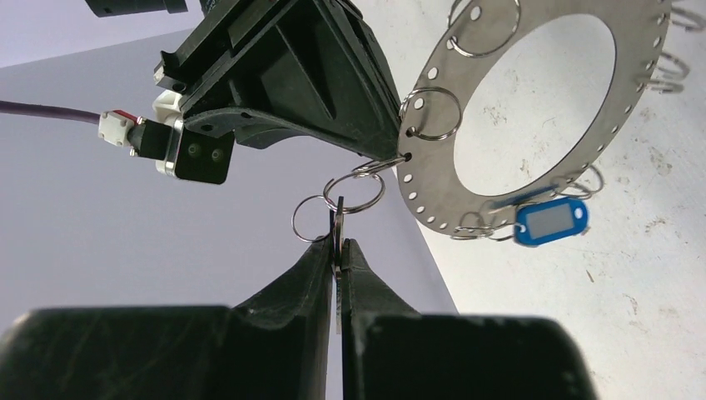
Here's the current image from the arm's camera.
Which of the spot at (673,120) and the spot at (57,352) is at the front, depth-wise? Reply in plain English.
Of the spot at (673,120) and the spot at (57,352), the shallower in depth is the spot at (57,352).
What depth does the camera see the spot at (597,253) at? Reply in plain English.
The spot at (597,253) lies at roughly 33.3cm from the camera.
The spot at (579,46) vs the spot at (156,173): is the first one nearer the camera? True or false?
True
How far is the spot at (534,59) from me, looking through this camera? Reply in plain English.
Looking through the camera, the spot at (534,59) is about 32.5cm away.
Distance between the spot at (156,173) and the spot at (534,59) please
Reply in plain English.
The 3D distance between the spot at (156,173) and the spot at (534,59) comes to 69.2cm.
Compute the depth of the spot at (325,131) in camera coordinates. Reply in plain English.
Relative to the camera, the spot at (325,131) sits at a depth of 16.1cm.
